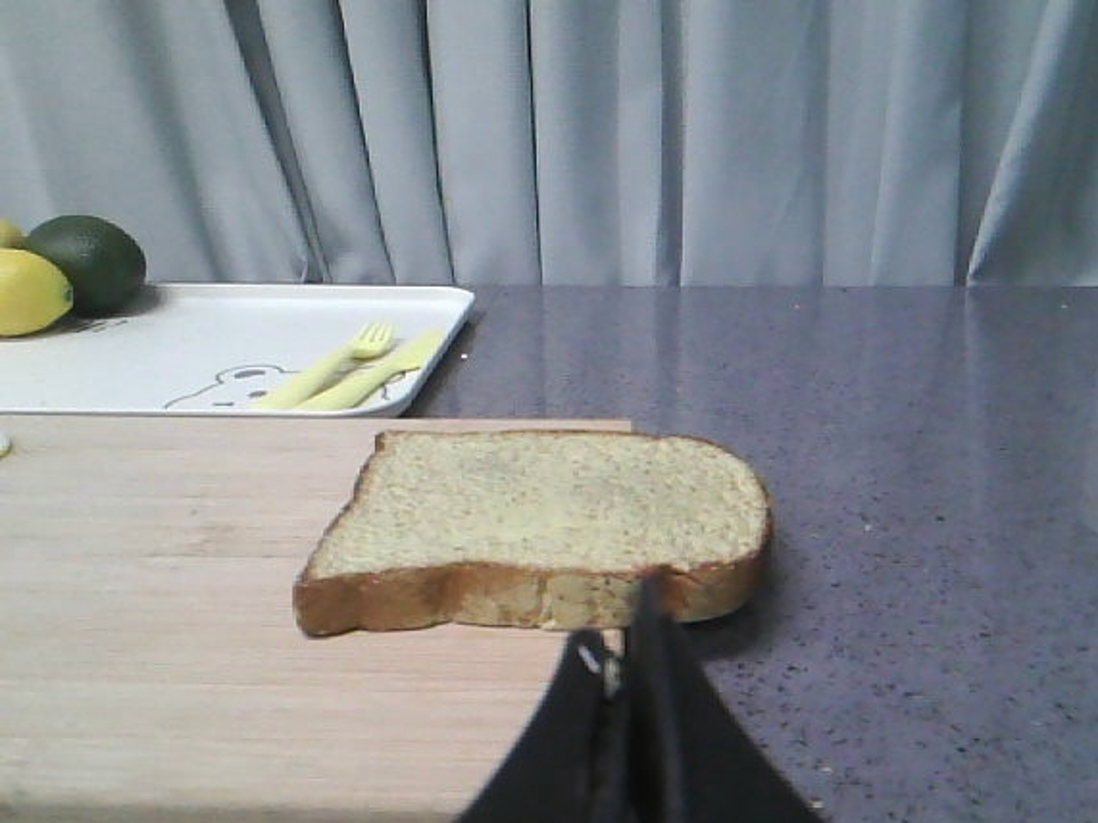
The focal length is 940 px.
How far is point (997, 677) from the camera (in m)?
0.281
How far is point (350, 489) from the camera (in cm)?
36.8
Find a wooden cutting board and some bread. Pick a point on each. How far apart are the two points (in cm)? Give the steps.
Wooden cutting board: at (177, 722), depth ≈ 23.9 cm
Bread: at (524, 527), depth ≈ 29.9 cm
Offset across the image ≈ 9.2 cm
Depth offset = 29.9 - 23.9 = 6.0 cm
Total distance = sqrt(offset across the image^2 + depth offset^2) = sqrt(9.2^2 + 6.0^2) = 11.0 cm
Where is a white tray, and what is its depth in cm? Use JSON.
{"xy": [195, 347], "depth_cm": 59.2}
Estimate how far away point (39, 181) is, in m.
0.755
